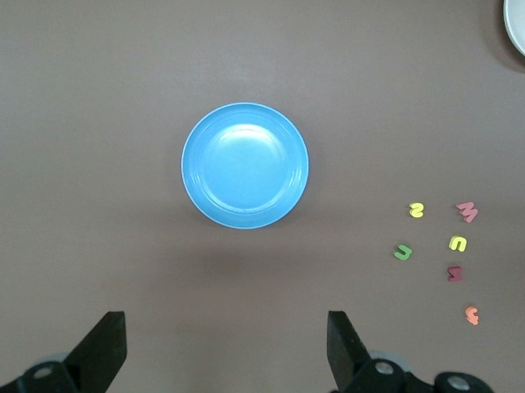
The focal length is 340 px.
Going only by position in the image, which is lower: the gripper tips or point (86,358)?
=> point (86,358)
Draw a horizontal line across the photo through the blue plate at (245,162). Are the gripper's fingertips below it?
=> yes
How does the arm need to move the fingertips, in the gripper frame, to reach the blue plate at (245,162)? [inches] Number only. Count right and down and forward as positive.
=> [0.1, -2.8, 15.4]
